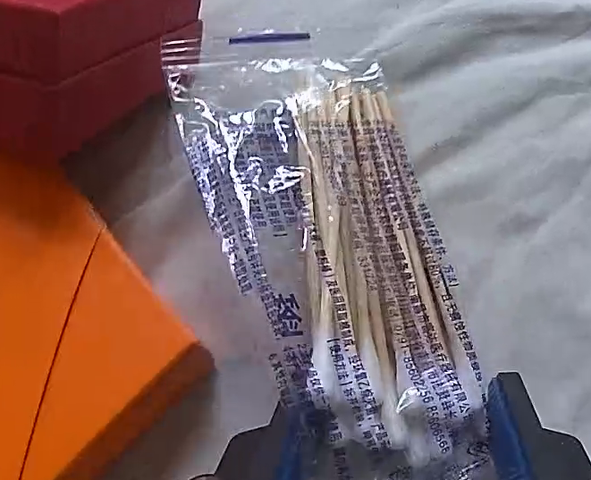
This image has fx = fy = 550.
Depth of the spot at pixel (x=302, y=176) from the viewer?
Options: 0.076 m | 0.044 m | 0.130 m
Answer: 0.130 m
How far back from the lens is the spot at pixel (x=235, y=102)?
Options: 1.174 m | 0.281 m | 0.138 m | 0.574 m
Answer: 0.138 m
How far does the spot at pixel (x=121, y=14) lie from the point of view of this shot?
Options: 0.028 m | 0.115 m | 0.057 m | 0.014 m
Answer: 0.115 m
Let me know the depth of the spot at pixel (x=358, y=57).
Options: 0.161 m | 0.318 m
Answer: 0.161 m
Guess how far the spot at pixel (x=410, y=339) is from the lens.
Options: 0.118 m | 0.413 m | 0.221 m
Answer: 0.118 m
